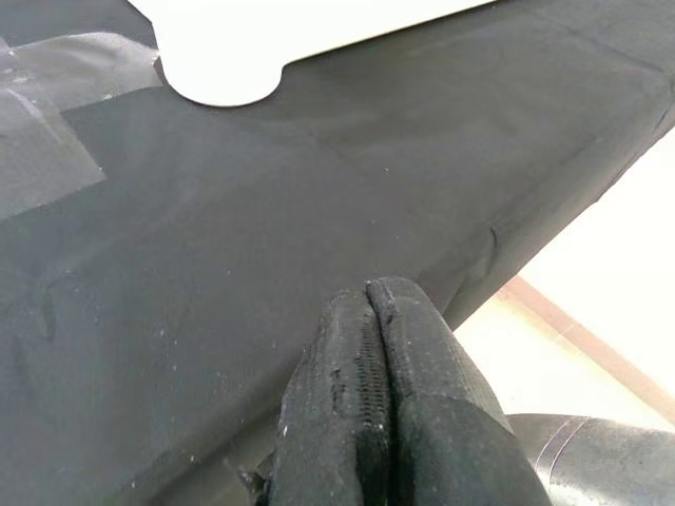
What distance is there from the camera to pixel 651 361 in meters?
1.024

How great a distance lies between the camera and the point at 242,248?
16.9 cm

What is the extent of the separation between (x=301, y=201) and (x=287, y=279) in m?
0.040

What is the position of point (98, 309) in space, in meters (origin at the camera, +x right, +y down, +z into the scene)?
(-0.082, 0.019, 0.144)

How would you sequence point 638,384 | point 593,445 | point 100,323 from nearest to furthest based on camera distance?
point 100,323 → point 593,445 → point 638,384

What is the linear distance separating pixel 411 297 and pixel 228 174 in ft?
0.430

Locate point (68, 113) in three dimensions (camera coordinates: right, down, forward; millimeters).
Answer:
(-123, -64, 192)

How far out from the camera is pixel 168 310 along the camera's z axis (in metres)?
0.149

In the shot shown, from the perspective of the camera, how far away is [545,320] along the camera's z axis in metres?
1.121

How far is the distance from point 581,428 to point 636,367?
35.06 inches

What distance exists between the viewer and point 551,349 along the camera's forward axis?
42.01 inches

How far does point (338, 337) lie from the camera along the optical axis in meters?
0.070

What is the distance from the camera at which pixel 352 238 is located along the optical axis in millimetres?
181

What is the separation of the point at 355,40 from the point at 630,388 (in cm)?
113.7

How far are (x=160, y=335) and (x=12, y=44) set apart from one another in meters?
0.180

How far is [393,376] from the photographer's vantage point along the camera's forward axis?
65 mm

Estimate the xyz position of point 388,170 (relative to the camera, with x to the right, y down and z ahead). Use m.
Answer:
(0.023, -0.040, 0.208)

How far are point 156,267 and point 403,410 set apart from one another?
125 millimetres

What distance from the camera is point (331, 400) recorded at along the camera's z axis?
0.060m

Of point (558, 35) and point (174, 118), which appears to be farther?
point (558, 35)

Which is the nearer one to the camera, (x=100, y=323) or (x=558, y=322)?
(x=100, y=323)

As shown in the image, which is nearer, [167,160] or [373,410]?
[373,410]

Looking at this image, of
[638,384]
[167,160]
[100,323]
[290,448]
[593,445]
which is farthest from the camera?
[638,384]
